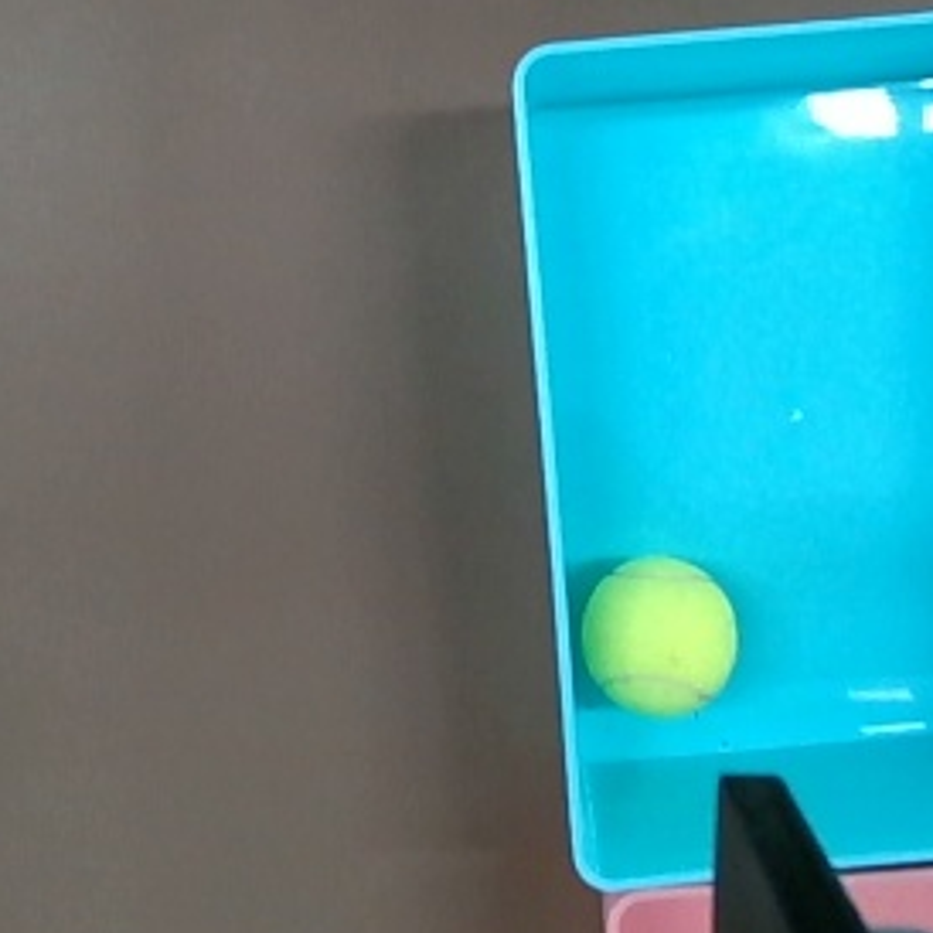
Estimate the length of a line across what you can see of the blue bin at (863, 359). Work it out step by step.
Real size ~ 31.9 cm
Opposite edges: (833, 21), (900, 862)
Size in the image = sqrt((900 - 833)**2 + (862 - 21)**2) = 844 px
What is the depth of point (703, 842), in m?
0.519
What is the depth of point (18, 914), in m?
0.599
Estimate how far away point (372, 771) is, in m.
0.597
